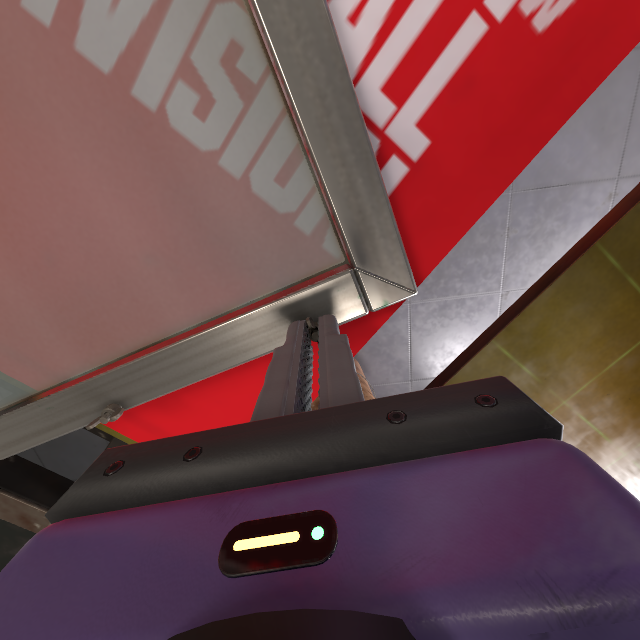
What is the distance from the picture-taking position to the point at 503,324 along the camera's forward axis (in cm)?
23.5

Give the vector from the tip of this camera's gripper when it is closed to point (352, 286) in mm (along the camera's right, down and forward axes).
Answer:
(25, -32, 3)

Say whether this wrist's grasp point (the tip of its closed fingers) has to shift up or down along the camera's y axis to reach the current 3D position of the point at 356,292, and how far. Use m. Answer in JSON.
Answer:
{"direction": "up", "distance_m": 0.028}

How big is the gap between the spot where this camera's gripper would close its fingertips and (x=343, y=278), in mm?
42

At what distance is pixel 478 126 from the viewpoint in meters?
0.182

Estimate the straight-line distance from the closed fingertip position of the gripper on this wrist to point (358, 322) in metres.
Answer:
0.053

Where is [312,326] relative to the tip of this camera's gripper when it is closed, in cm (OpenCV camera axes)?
(-0.2, -0.6, -0.9)

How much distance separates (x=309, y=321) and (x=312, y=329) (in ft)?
0.040

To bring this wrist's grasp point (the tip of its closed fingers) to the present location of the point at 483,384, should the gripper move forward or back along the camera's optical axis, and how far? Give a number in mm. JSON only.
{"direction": "back", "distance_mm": 116}

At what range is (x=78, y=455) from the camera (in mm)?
1499

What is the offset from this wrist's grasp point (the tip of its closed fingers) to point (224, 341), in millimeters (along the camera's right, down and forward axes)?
(-66, 6, 16)

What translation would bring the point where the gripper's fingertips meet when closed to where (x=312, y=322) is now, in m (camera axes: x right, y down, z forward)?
(-0.002, -0.008, -0.004)

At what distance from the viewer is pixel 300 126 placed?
15.8 centimetres

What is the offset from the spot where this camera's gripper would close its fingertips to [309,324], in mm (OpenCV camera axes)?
(-4, -7, -10)

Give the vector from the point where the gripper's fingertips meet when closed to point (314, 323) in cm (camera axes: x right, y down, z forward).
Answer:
(-0.1, -0.7, 0.3)

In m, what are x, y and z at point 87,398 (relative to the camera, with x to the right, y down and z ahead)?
(-0.180, 0.061, 0.217)

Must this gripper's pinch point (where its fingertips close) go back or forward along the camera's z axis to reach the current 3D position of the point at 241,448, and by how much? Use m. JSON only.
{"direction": "back", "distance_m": 0.119}

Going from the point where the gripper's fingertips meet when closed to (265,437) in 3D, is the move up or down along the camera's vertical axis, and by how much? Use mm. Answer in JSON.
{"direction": "down", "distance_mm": 19}
